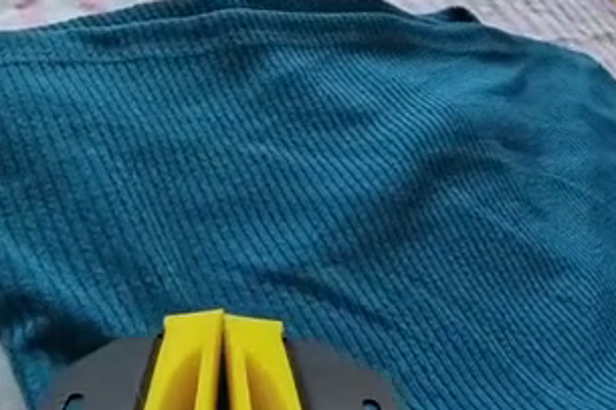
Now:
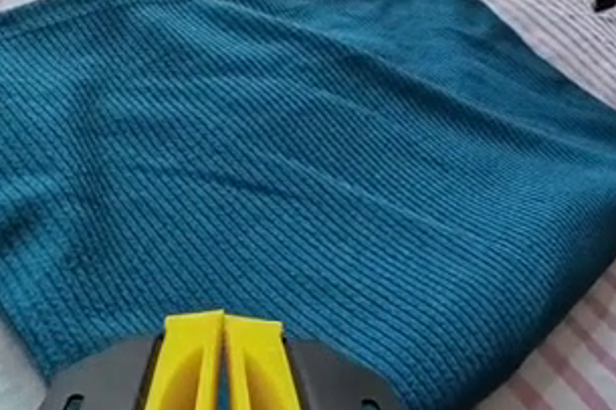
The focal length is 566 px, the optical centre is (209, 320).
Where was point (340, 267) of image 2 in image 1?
[443, 404]
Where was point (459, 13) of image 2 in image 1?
[594, 91]
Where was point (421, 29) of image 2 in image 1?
[557, 107]
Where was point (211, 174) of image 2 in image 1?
[313, 257]
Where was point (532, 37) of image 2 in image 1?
out of view
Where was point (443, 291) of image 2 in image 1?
out of view
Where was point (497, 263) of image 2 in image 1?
out of view
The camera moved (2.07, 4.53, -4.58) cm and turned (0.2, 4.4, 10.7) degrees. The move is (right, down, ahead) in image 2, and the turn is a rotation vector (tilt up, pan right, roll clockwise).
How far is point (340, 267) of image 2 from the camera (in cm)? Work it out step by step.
Same point in image 1: (443, 404)
Lens distortion: too large to triangulate
Estimated depth ≈ 27.9 cm
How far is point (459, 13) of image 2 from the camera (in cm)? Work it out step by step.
Same point in image 1: (594, 91)
Lens distortion: too large to triangulate
Estimated depth ≈ 50.4 cm
